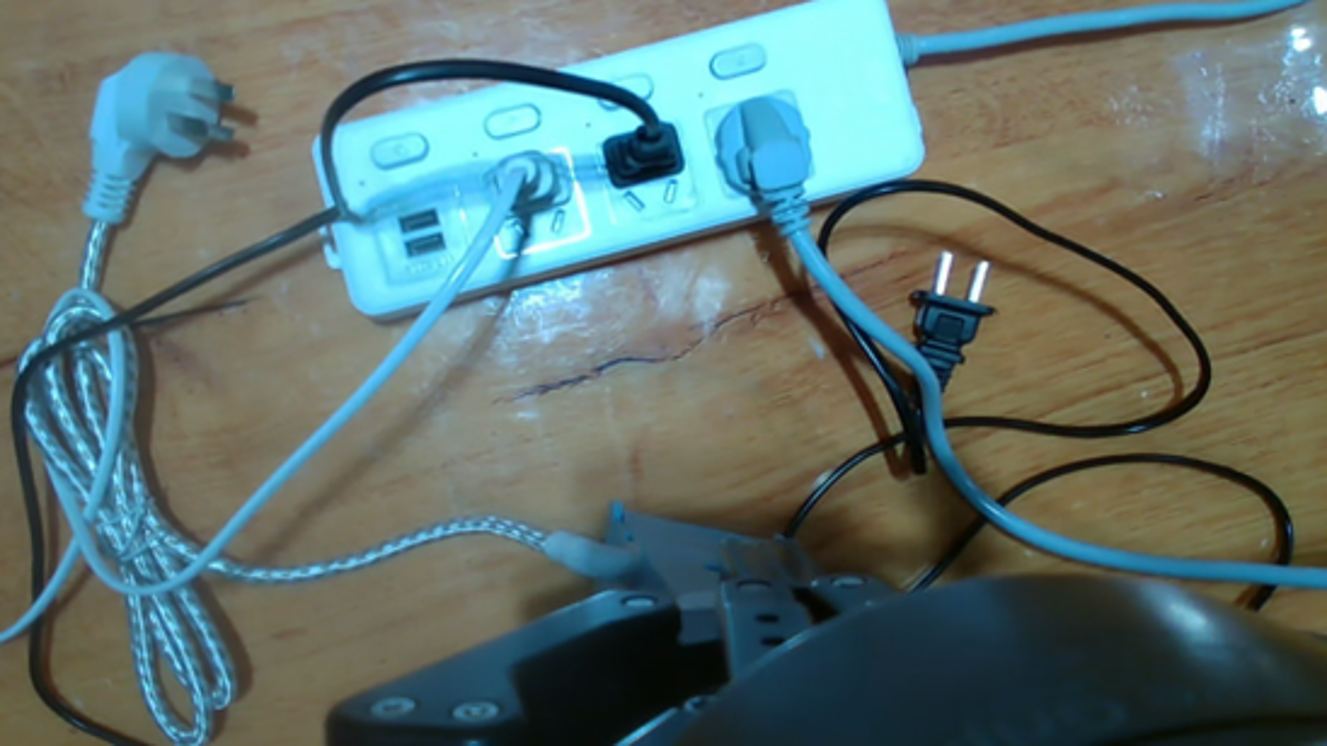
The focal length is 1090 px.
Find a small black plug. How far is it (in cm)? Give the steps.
Pixel: (950, 313)
Edge pixels: (914, 294), (977, 333)
Size in pixels = √((977 - 914)² + (333 - 294)²) = 74 px
Actual size ≈ 2.7 cm
Depth = focal length × actual size / size in pixels = 1090 × 2.7 / 74 = 39.8 cm
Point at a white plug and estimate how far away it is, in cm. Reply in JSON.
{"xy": [163, 95], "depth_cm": 39.4}
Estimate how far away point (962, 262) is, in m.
0.423
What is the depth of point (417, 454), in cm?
42.0
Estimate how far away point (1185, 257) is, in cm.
42.4
